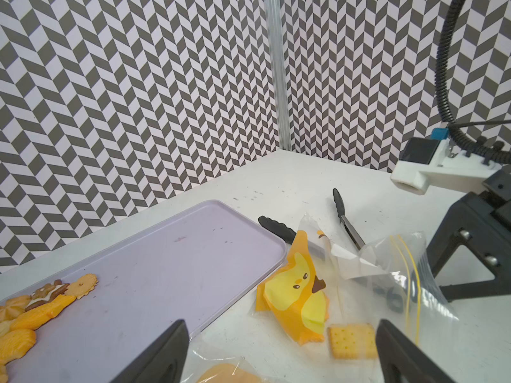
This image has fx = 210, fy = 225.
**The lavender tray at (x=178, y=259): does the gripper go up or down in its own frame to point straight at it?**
down

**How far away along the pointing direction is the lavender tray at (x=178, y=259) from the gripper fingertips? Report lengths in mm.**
approximately 220 millimeters

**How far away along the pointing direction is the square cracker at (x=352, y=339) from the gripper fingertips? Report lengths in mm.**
approximately 78 millimeters

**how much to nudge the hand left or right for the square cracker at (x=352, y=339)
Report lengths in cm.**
right: 8.6 centimeters

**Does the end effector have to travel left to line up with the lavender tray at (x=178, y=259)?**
yes

